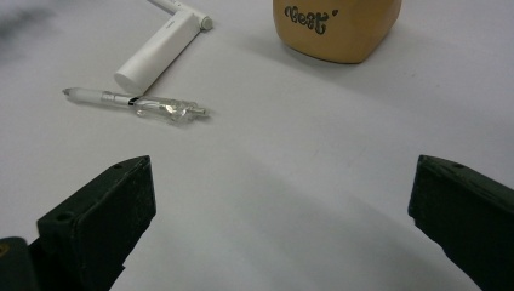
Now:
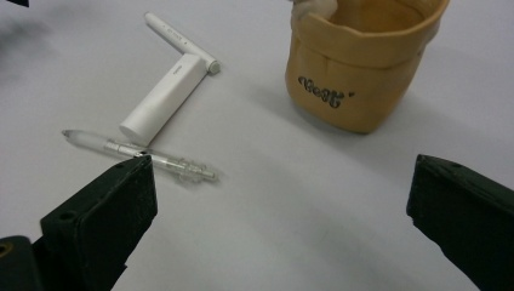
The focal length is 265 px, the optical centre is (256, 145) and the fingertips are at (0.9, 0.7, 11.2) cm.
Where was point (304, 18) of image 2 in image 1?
out of view
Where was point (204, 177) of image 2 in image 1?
[196, 115]
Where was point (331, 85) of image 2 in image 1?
[314, 7]
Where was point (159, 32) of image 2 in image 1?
[154, 0]
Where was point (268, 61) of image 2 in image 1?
[259, 14]
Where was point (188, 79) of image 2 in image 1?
[181, 32]
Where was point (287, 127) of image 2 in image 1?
[278, 67]
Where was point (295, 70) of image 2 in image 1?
[281, 4]
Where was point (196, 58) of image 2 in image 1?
[188, 14]
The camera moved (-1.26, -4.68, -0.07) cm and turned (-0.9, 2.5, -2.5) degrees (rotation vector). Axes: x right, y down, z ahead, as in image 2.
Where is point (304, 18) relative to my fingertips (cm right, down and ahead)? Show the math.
Same point in image 1: out of view, so can't triangulate
Estimated depth ~ 13.9 cm
Right of the camera = (x - centre x) * depth / focal length = (304 - 256) * 13.9 / 265 = 2.5 cm
Down from the camera = (y - centre y) * depth / focal length = (18 - 145) * 13.9 / 265 = -6.7 cm
Offset = (right, down, depth) - fingertips = (2.5, -6.7, 13.9) - (0.9, 0.7, 11.2) = (1.6, -7.4, 2.7) cm
Between the fingers? no
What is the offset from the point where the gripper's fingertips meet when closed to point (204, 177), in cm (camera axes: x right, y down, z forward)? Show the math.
Same point in image 1: (196, 115)
Lens distortion: small
Without the rotation = (196, 115) rotated by (0.9, -2.5, 2.5) degrees = (185, 108)
Shift in y = 108 - 177 = -69 px
Pixels from centre = 108 - 145 = -37 px
Depth = (focal length * move down - pixels from centre * move ahead) / shift = (265 * (-4.68) - (-37) * (-0.07)) / (-69) = (-1240.2 - 2.59) / (-69) = -1242.79 / (-69) = 18.0 cm
Right of the camera = (x - centre x) * depth / focal length = (204 - 256) * 18.0 / 265 = -3.5 cm
Down from the camera = (y - centre y) * depth / focal length = (177 - 145) * 18.0 / 265 = 2.2 cm
Offset = (right, down, depth) - fingertips = (-3.5, 2.2, 18.0) - (0.9, 0.7, 11.2) = (-4.4, 1.5, 6.8) cm
Between the fingers? no
